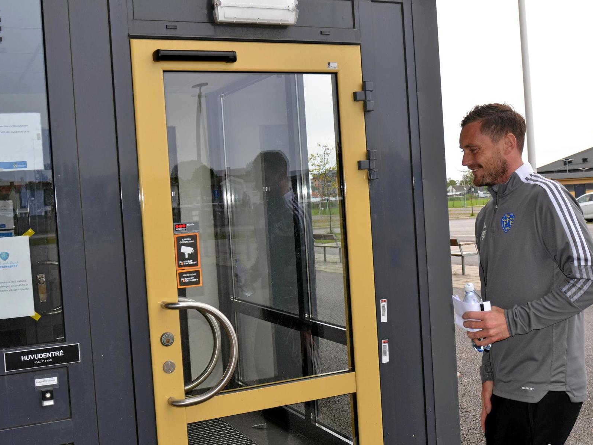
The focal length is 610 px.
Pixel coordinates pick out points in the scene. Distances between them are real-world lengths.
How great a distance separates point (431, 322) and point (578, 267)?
0.89 m

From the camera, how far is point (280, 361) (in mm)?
2859

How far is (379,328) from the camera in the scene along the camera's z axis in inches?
115

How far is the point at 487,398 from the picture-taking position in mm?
2709

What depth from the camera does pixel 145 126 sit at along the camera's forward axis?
2.54 m

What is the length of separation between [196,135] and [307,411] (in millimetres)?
1395

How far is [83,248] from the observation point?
2.46 m

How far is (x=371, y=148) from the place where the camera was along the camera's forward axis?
2928 mm

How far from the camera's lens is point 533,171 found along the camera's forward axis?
108 inches

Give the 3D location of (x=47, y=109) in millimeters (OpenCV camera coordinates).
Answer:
(-993, -450, 2446)

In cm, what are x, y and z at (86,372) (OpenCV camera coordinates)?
(-84, 60, 247)

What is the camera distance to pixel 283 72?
2833 millimetres

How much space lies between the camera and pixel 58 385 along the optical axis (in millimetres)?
2429

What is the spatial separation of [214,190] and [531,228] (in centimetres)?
137

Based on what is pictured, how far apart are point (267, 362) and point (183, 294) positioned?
0.53 metres

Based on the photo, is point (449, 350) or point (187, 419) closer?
point (187, 419)

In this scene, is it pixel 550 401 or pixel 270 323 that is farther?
pixel 270 323

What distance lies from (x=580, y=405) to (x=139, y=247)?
1918mm

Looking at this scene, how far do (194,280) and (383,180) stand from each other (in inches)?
40.2

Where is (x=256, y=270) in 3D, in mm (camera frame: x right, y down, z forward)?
(-188, 223, 2851)
